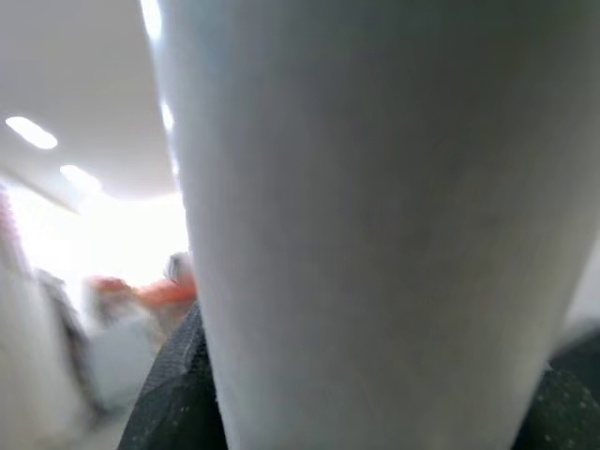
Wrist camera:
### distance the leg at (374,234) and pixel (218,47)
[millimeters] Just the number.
33

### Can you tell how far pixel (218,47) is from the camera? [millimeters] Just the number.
51

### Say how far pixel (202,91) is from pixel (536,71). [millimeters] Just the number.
44

